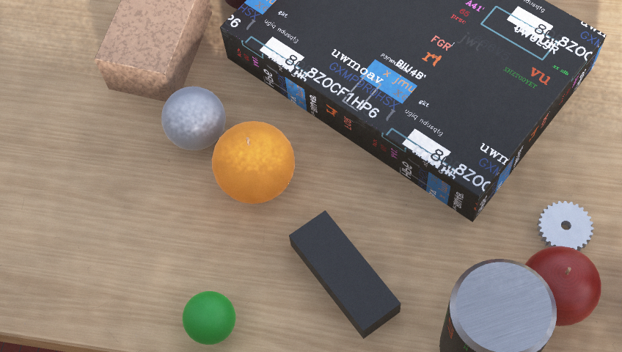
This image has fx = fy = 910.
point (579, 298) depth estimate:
0.69 meters
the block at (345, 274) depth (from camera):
0.74 meters
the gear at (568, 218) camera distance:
0.77 meters
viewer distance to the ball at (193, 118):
0.78 meters
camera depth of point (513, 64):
0.79 meters
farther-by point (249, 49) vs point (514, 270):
0.17 meters
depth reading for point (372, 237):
0.78 meters
